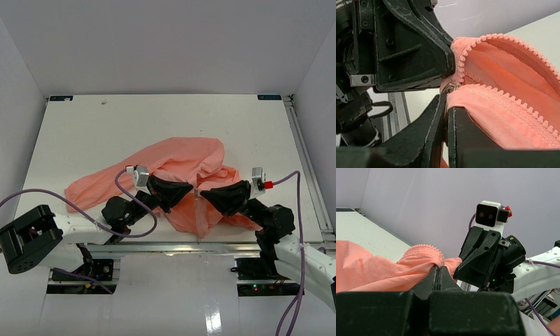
Tell me how far into the scene the surface at <540, 27> sits, measured from the camera. Answer in a sentence. The photo places the surface at <540, 27> at a depth of 81.2 cm.
At what distance from the camera does the surface at <380, 48> appear? Answer in a sentence. Relative to the camera, the surface at <380, 48> sits at a depth of 21.9 cm.
Is the camera more than 9.1 cm away from the surface at <517, 129>? yes
depth from camera for the surface at <523, 90>
Answer in a sentence. The estimated depth of the surface at <523, 90> from the camera is 18.3 cm.
Range to the surface at <554, 142>? Answer in a sentence. The depth of the surface at <554, 142> is 13.5 cm.
If you stretched a string from the surface at <409, 120> straight to the surface at <523, 90>, how long would it be? Answer in a sentence. A straight line from the surface at <409, 120> to the surface at <523, 90> would be 45.3 cm long.
What is the distance between the camera and the surface at <514, 1>? Answer in a sentence. By my estimate, the surface at <514, 1> is 85.7 cm from the camera.
